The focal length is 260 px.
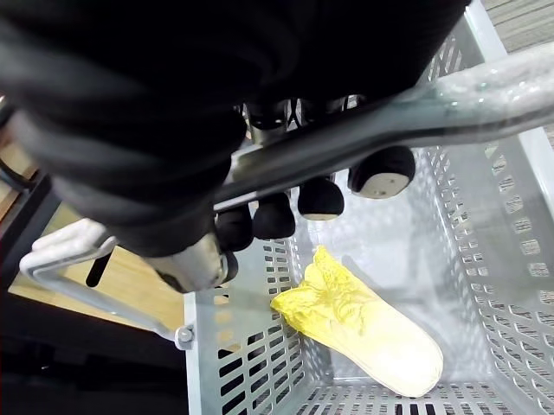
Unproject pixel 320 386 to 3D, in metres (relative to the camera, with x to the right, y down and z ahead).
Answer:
(0.062, 0.207, 0.319)

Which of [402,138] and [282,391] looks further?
[282,391]

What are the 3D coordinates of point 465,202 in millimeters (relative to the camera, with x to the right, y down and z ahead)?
(187, -14, 251)

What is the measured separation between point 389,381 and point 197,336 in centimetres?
19.3

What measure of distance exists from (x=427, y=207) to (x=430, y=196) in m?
0.01

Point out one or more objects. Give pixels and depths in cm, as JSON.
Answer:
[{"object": "handle", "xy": [390, 118], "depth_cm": 7.3}, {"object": "yellow cabbage", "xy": [363, 325], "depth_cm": 28.0}]

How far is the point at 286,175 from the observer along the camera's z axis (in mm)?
85

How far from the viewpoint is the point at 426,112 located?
0.07 meters

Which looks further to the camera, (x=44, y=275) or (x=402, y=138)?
(x=44, y=275)

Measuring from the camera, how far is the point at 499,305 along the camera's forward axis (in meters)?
0.23

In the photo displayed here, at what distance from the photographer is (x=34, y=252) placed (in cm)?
12.5

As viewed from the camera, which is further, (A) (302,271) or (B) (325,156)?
(A) (302,271)

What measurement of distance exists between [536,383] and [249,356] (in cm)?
22.8

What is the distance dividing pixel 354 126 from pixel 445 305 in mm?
302

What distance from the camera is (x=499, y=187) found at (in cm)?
18.0

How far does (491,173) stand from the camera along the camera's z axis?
0.609ft

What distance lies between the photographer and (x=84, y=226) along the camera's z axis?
0.357ft

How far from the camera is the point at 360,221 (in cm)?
34.3
